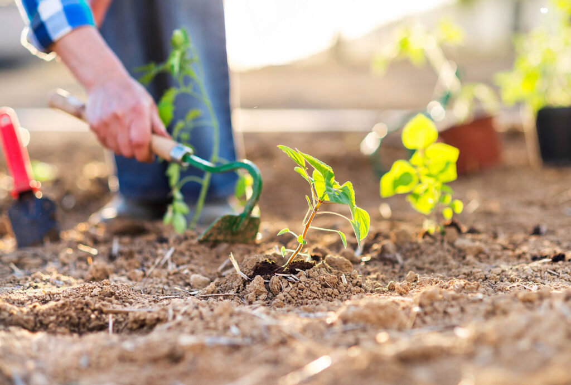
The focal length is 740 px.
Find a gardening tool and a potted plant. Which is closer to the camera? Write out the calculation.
Gardening tool: at (187, 158), depth ~ 95.5 cm
Potted plant: at (450, 94), depth ~ 139.0 cm
Compare the depths: 95.5 < 139.0
Closer: gardening tool
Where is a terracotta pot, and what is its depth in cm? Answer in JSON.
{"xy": [474, 145], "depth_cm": 148.0}
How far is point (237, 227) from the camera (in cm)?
95.1
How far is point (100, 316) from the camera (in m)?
0.777
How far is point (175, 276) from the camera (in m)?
0.904
